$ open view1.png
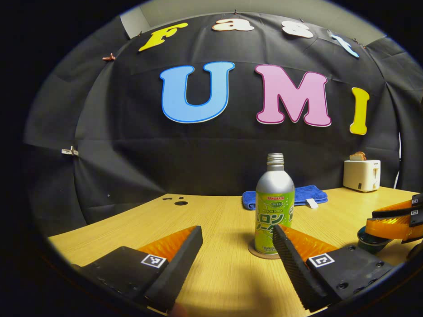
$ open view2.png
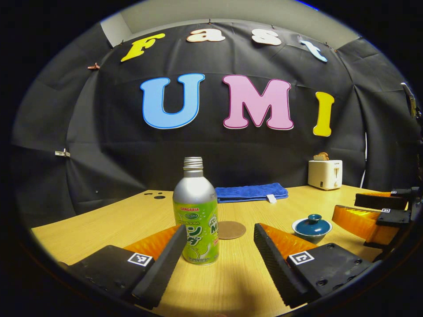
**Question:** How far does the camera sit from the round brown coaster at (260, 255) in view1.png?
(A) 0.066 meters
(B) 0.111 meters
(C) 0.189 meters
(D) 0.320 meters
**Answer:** C

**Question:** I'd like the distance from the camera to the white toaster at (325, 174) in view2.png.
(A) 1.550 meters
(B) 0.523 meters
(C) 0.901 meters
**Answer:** B

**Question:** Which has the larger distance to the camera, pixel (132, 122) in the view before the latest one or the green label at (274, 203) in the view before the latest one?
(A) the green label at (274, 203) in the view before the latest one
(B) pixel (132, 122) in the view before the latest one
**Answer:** B

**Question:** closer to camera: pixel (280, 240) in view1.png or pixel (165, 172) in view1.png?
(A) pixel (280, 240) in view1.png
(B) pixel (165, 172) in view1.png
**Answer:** A

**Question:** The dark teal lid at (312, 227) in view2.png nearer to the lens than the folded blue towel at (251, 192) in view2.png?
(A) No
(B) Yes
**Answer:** B

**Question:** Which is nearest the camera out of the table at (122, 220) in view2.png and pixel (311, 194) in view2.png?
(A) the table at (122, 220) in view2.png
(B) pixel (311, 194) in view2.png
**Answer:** A

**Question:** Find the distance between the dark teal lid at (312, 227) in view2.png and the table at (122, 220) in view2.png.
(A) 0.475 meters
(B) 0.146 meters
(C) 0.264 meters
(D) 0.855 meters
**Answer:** A

